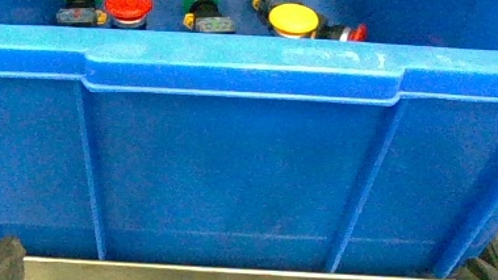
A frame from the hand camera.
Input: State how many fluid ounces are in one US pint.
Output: One US pint contains 16 US fluid ounces.
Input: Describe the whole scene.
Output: The side of a big blue plastic container with a thick rim and raised ribs fills most of the view. Over the rim, several small objects can be seen inside, including ones with round red and yellow tops and some dark parts. A pale strip runs along the bottom of the picture.
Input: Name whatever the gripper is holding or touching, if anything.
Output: Nothing that can be seen.
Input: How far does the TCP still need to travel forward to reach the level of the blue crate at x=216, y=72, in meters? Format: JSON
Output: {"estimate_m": 0.101}
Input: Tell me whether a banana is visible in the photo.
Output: No, there isn't one.
